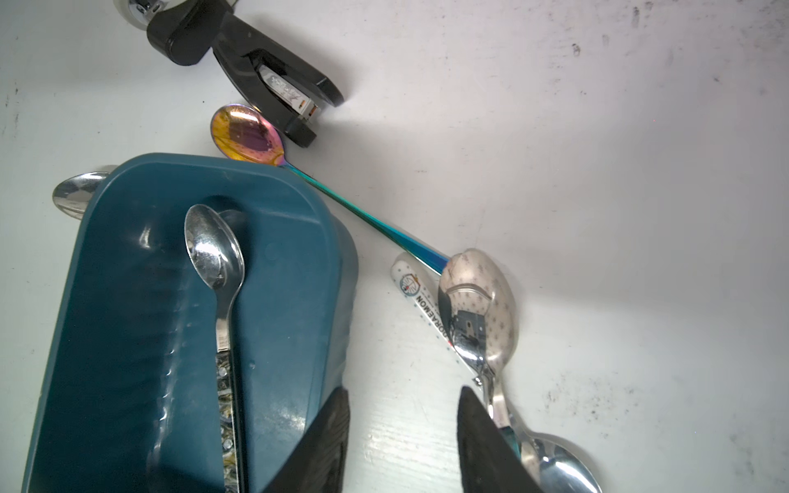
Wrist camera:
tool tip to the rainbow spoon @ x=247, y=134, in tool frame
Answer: 4.3 inches left, then 2.6 inches up, then 5.9 inches forward.
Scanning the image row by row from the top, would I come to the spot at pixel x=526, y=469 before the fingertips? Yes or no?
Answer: No.
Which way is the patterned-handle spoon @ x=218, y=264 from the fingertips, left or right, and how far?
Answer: 5.0 inches left.
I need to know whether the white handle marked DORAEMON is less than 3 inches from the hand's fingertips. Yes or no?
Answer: No.
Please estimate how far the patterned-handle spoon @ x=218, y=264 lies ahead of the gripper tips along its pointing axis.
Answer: 4.2 inches.
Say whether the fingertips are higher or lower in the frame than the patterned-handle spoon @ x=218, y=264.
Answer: Lower.
